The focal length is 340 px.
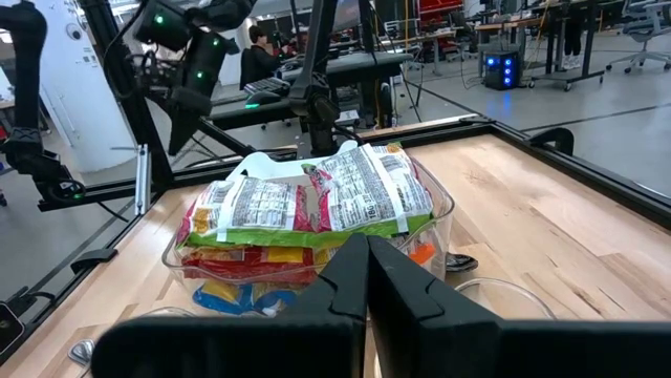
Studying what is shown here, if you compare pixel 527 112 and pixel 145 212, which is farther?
pixel 527 112

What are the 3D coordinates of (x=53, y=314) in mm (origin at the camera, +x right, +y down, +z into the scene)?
(-344, 150, 411)

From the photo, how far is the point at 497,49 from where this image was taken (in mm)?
4601

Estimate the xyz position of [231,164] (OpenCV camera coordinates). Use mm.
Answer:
(-245, -62, 789)

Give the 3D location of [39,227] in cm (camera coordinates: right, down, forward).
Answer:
(-258.0, 31.2, 292.6)

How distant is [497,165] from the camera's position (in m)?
0.595

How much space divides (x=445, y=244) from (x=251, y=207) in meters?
0.177

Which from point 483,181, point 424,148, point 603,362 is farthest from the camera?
point 424,148

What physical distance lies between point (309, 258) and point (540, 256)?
0.837 ft

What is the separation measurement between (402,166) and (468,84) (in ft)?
17.650

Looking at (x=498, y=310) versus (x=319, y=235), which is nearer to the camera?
(x=319, y=235)

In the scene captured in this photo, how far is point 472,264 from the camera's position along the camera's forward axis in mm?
344

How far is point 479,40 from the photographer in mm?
4902

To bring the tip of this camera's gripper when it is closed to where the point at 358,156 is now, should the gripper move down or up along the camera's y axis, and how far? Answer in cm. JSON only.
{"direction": "up", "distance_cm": 5.3}

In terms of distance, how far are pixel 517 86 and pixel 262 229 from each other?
5.283 m

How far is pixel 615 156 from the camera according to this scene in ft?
8.276

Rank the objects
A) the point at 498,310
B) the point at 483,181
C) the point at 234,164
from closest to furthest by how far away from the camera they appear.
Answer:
the point at 498,310 → the point at 483,181 → the point at 234,164

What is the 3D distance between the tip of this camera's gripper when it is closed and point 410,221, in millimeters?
180

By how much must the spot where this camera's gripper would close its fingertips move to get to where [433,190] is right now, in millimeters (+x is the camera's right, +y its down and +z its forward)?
(75, -19, 192)

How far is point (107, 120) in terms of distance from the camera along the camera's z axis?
3589mm

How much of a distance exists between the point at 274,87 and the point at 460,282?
107.8 centimetres

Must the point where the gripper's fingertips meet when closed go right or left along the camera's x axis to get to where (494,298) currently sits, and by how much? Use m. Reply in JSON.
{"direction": "right", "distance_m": 0.141}

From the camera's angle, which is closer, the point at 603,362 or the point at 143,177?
the point at 603,362

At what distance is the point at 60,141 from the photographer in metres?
3.807

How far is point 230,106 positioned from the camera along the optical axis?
1246 millimetres

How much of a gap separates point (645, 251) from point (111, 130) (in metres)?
4.328

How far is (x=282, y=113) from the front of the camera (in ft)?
3.837
